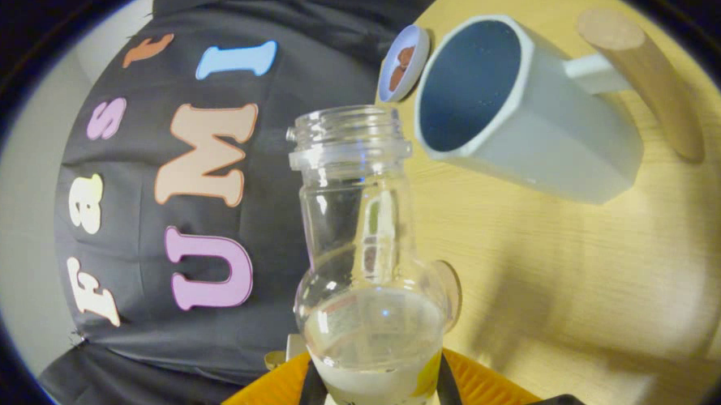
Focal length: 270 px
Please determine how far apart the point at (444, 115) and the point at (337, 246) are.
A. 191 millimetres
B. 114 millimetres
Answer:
B. 114 millimetres
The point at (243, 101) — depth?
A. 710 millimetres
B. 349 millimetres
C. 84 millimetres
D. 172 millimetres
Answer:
A. 710 millimetres
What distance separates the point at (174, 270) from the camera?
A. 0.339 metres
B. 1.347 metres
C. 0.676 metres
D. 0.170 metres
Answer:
C. 0.676 metres
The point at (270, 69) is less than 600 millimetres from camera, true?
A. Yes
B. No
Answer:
B. No
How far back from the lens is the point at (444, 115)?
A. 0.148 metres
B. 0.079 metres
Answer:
A. 0.148 metres
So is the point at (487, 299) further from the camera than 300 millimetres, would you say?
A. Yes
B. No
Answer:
B. No
